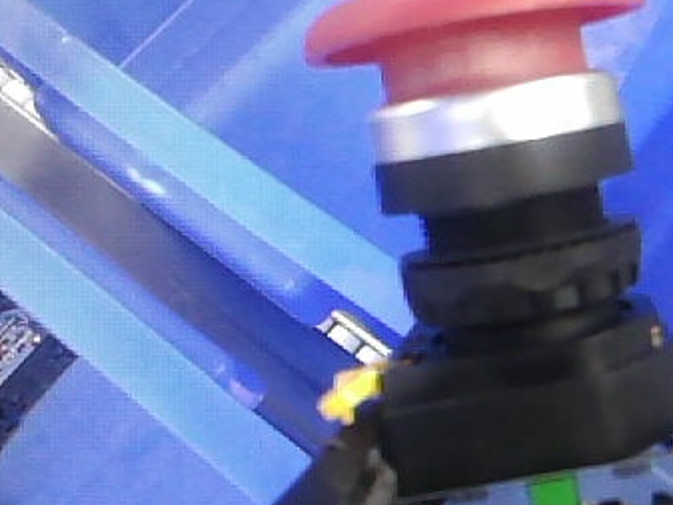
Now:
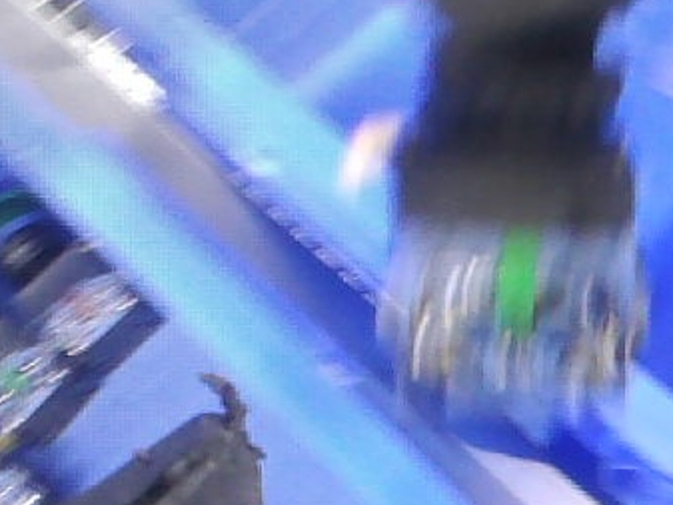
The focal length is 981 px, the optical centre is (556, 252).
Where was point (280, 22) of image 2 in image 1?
[178, 36]
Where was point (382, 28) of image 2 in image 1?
[289, 37]
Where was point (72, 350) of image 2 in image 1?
out of view
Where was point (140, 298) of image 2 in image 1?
[50, 331]
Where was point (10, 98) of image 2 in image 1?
out of view
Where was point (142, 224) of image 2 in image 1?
[26, 259]
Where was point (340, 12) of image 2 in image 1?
[240, 22]
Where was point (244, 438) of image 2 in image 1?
on the gripper
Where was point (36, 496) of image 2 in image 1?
out of view
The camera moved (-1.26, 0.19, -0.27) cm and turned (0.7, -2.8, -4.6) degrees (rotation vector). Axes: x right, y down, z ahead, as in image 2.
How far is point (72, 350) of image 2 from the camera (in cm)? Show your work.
In image 1: out of view, so can't triangulate
Depth by eye ≈ 38.2 cm
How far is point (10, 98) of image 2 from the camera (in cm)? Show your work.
In image 1: out of view, so can't triangulate
Depth by eye ≈ 27.6 cm
